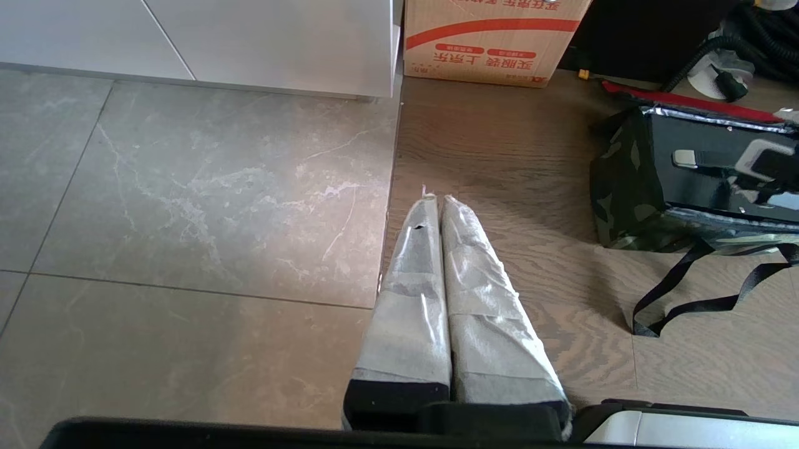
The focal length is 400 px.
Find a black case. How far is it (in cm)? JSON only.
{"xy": [705, 181], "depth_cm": 60.9}
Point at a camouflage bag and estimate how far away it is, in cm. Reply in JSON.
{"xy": [625, 186], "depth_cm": 65.7}
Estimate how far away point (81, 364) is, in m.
0.643
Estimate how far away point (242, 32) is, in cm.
59.4
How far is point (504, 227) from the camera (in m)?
0.741
